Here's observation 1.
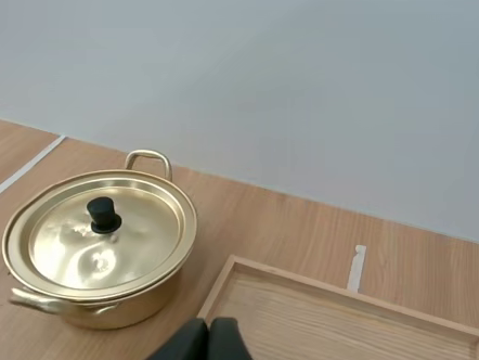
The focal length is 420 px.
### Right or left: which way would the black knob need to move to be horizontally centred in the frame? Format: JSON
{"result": "right"}

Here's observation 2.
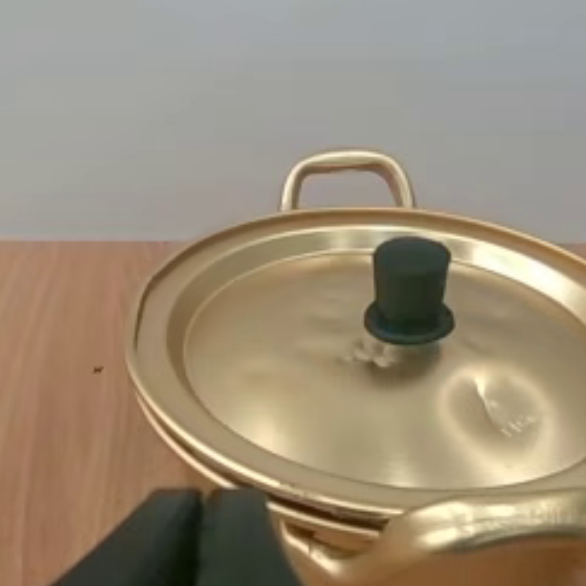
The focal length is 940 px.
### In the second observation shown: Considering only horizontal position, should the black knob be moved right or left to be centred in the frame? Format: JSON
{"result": "left"}

